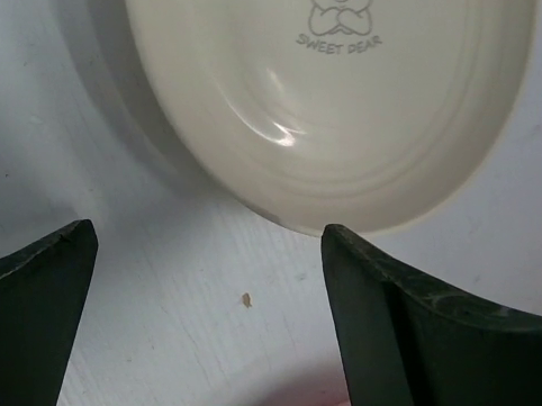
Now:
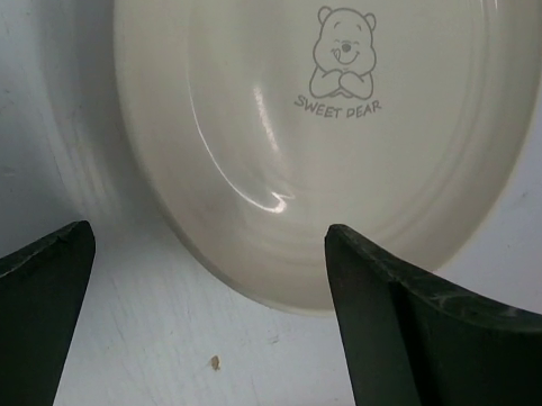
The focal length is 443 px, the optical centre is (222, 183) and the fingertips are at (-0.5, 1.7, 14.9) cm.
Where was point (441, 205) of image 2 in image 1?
[449, 135]
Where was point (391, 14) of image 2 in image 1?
out of view
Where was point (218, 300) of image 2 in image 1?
[246, 237]
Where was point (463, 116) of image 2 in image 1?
[465, 47]
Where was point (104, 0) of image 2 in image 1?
out of view
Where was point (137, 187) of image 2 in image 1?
[159, 127]
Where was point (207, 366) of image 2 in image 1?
[239, 303]
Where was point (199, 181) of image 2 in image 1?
[213, 117]
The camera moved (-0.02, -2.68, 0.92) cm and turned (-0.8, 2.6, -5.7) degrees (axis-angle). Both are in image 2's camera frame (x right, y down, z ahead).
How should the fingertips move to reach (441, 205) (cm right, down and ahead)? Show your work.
Match in image 1: (449, 135)
Lens distortion: small
Without the rotation = (449, 135) rotated by (0.8, -2.6, 5.7) degrees = (428, 151)
Disparity in y = 151 - 205 = -54 px
Pixels from centre = 151 - 183 = -32 px
Depth = (focal length × move down - pixels from centre × move ahead) / disparity = (443 × (-2.68) - (-32) × 0.92) / (-54) = (-1187.24 - (-29.44)) / (-54) = -1157.8 / (-54) = 21.4 cm
Right of the camera = (x - centre x) × depth / focal length = (441 - 222) × 21.4 / 443 = 10.6 cm
Down from the camera = (y - centre y) × depth / focal length = (205 - 183) × 21.4 / 443 = 1.1 cm
From the fingertips = (right, down, depth) - fingertips = (10.6, 1.1, 21.4) - (-0.5, 1.7, 14.9) = (11.1, -0.6, 6.5) cm
Would the fingertips close on that exact spot? no
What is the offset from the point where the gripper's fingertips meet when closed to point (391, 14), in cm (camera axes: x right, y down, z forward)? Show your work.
Match in image 1: out of view, so can't triangulate
Estimated depth ≈ 19.1 cm
Right of the camera ≈ 7.4 cm
Down from the camera ≈ -7.4 cm
From the fingertips = (right, down, depth) - fingertips = (7.4, -7.4, 19.1) - (-0.5, 1.7, 14.9) = (7.9, -9.1, 4.2) cm
Would the fingertips close on that exact spot? no
